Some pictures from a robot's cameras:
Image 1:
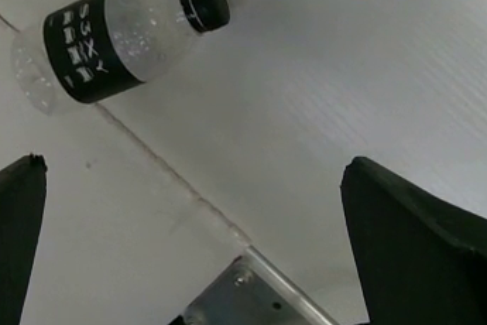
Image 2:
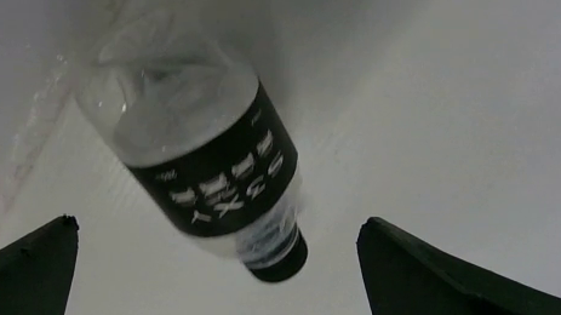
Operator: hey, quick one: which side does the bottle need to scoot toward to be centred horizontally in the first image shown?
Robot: Right
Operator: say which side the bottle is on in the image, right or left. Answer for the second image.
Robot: Left
